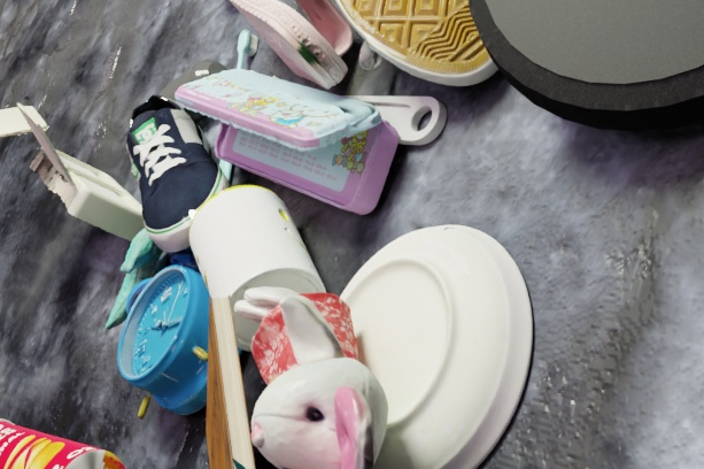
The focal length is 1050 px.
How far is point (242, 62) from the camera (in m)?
0.997
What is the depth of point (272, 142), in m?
0.803
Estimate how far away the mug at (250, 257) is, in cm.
79.8
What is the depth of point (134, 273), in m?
0.949
